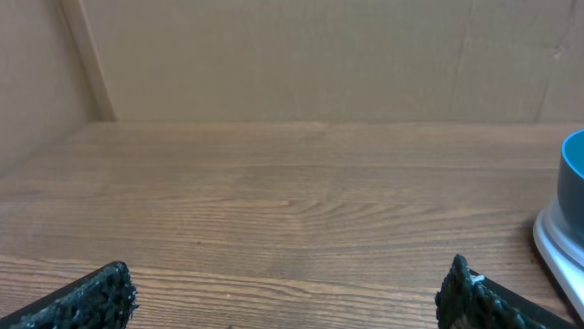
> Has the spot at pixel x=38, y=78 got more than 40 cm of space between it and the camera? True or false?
true
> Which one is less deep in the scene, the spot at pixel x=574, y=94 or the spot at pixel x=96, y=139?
the spot at pixel x=574, y=94
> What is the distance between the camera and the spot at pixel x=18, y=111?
55.3 cm
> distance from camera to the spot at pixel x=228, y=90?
62.2 cm
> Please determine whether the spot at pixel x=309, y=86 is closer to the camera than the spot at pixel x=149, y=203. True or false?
false
